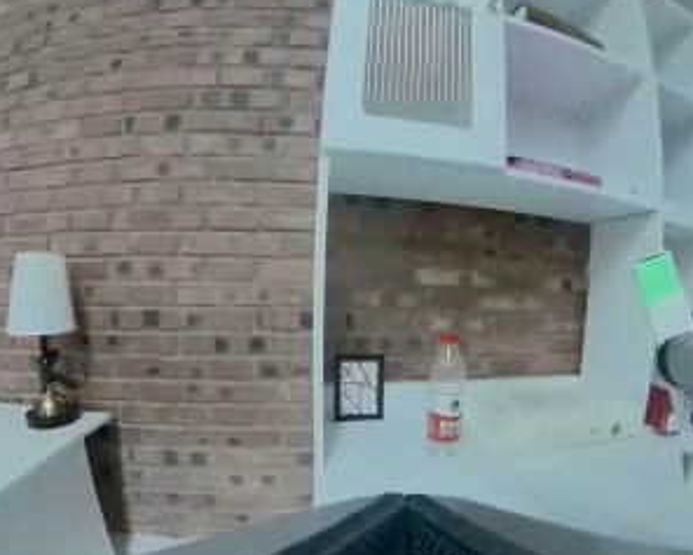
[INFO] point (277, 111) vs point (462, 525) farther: point (277, 111)
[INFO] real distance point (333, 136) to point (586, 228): 81.6cm
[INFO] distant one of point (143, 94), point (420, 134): point (143, 94)
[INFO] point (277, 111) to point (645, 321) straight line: 98.5cm
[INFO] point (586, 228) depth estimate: 90.1cm
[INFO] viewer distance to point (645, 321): 60.4cm
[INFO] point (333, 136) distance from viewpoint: 52.2cm
